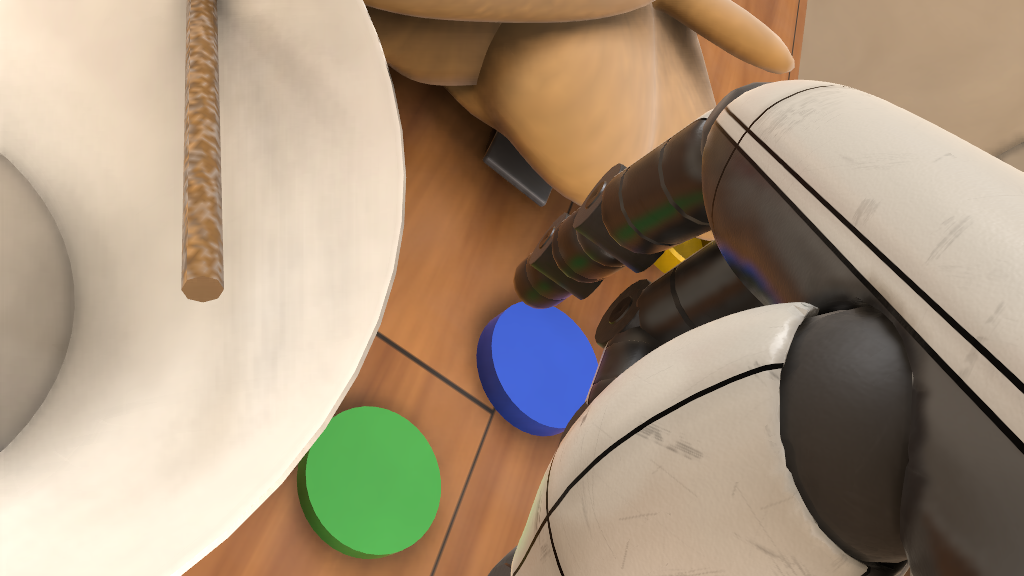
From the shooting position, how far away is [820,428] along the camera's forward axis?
0.10 meters

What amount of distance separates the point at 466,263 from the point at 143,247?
0.515 ft

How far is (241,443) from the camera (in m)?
0.17

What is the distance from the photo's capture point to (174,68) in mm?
249

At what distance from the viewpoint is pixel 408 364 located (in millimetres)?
341

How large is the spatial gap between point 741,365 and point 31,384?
230 mm

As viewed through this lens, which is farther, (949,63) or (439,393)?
(949,63)

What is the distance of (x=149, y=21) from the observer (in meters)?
0.25

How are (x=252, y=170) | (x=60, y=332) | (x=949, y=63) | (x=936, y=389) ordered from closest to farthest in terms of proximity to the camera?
(x=936, y=389)
(x=252, y=170)
(x=60, y=332)
(x=949, y=63)

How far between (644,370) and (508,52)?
0.31 m

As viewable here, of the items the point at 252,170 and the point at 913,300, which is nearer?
the point at 913,300

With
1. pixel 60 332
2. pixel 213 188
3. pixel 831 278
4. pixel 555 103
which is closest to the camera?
pixel 831 278

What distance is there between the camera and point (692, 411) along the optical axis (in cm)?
10.5

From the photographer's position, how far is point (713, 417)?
103 millimetres

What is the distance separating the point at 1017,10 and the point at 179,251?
91.25 inches

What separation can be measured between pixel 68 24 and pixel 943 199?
251 mm

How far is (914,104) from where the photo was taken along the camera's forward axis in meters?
2.28

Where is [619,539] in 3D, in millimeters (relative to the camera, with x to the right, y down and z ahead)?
(14, 33, 111)

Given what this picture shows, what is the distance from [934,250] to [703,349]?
0.098 feet

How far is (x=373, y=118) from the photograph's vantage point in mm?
214

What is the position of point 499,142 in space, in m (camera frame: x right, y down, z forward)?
(-0.006, -0.074, 0.425)

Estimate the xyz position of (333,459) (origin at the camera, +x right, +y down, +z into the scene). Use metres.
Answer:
(-0.063, 0.061, 0.296)

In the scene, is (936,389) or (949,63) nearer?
(936,389)
